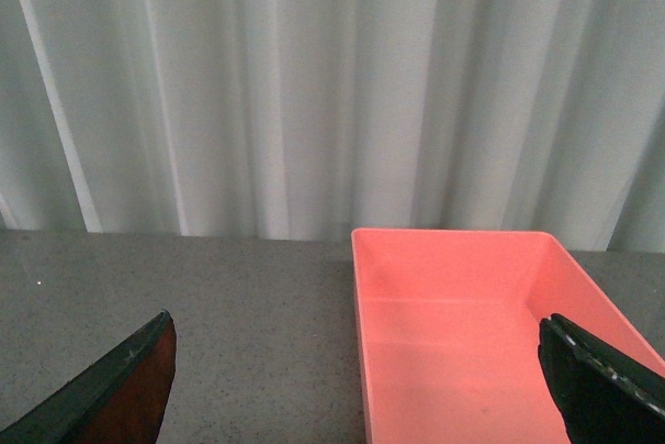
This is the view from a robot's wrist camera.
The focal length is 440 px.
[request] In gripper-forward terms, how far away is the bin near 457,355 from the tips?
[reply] 27 cm
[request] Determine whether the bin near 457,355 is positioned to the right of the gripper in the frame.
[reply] yes
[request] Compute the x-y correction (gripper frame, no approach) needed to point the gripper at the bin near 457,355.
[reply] right 15 cm and down 29 cm
